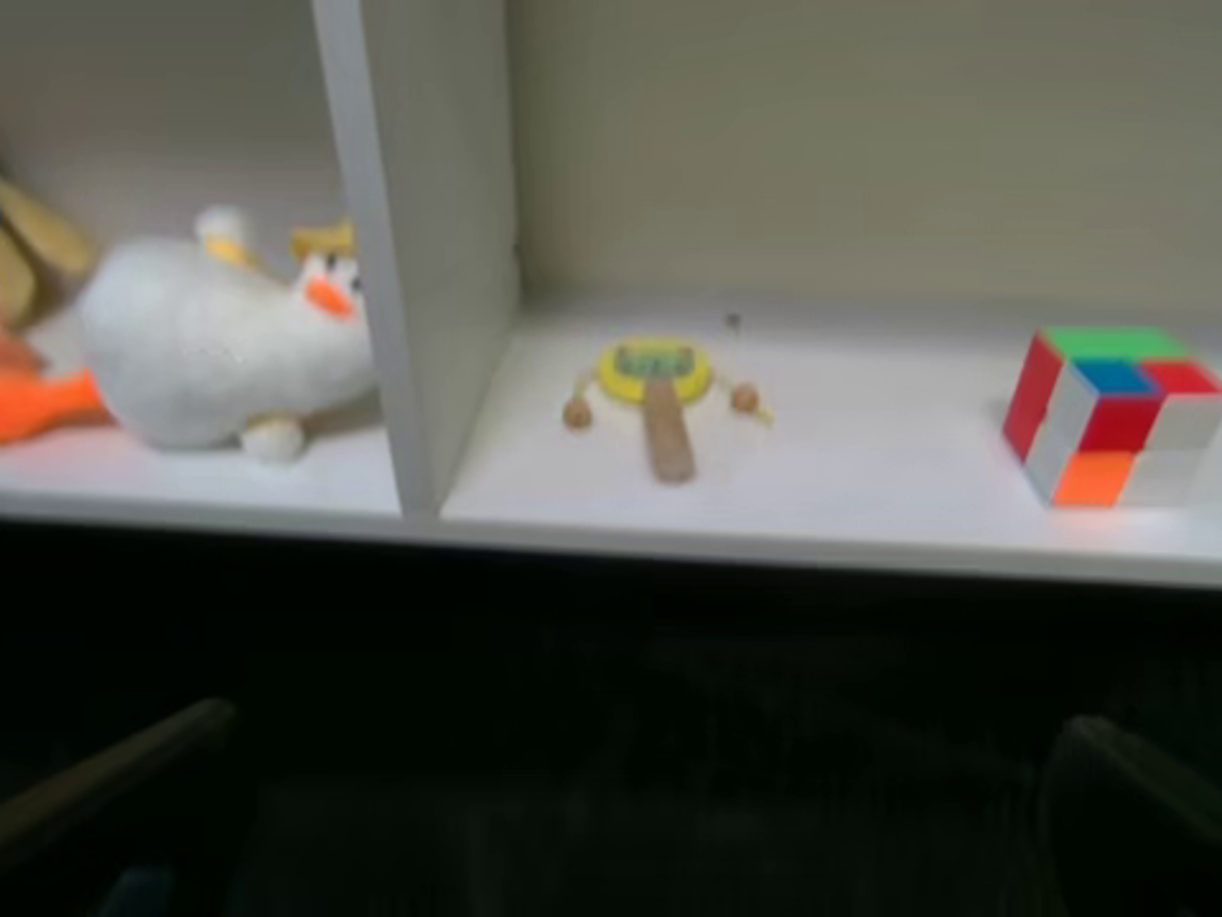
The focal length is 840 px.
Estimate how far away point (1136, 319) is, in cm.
43.9
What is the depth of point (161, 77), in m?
0.375
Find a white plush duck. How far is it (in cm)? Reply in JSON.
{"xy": [227, 352], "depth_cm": 29.0}
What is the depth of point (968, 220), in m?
0.419
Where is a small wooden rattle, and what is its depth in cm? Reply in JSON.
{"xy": [650, 373], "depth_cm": 36.6}
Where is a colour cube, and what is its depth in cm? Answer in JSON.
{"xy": [1116, 416], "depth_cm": 28.5}
